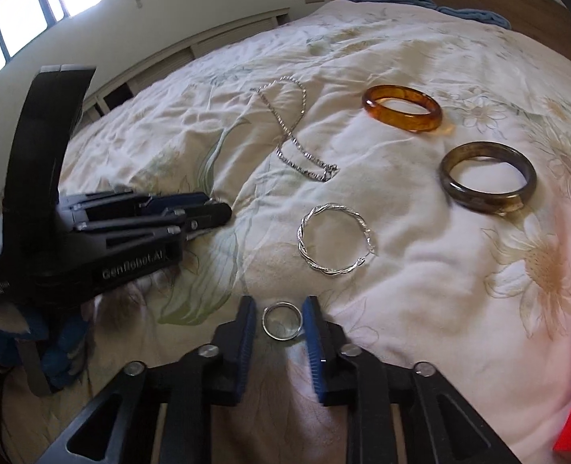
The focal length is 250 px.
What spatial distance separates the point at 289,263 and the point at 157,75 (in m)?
1.525

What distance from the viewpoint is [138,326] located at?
0.371 ft

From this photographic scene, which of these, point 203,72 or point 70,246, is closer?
point 70,246

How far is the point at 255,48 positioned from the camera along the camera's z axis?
1.792ft

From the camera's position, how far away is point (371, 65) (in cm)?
22.4

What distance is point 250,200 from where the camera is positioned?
0.159m

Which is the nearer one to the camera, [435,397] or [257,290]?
[435,397]

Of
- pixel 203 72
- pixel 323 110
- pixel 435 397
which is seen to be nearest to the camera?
pixel 435 397

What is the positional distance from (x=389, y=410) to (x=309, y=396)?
0.038m

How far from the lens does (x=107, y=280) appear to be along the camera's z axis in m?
0.083

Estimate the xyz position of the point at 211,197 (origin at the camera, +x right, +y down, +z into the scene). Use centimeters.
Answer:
(-5.3, -2.5, 17.2)

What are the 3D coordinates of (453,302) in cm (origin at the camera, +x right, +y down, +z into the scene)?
(7.6, 3.1, 9.0)

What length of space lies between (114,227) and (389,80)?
27.9 centimetres

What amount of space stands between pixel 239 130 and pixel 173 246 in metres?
0.128

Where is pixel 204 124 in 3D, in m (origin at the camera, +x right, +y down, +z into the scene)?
(-0.076, -0.103, 0.212)

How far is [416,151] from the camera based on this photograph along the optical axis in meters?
0.155

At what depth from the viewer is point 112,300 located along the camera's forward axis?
0.124 metres

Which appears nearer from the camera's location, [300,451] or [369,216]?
[300,451]

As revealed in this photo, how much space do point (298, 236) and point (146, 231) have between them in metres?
0.078

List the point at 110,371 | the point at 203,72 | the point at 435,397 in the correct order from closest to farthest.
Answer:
the point at 435,397, the point at 110,371, the point at 203,72

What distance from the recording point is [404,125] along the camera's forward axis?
0.170m

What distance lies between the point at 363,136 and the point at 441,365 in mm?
161

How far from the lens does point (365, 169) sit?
0.487ft
